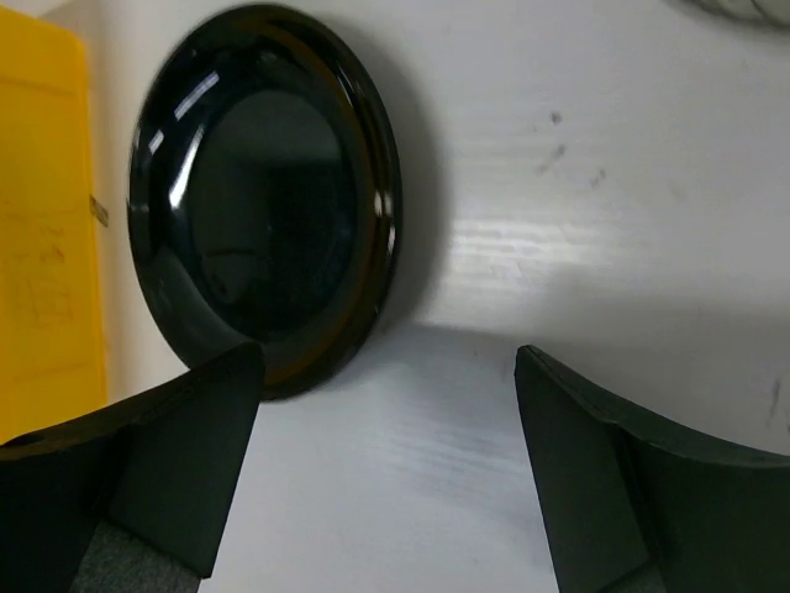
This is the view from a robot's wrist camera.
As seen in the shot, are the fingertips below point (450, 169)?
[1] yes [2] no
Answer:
[1]
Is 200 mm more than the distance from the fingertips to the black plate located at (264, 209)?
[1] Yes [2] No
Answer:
[1]
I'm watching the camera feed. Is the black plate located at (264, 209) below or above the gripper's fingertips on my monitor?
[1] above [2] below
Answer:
[1]
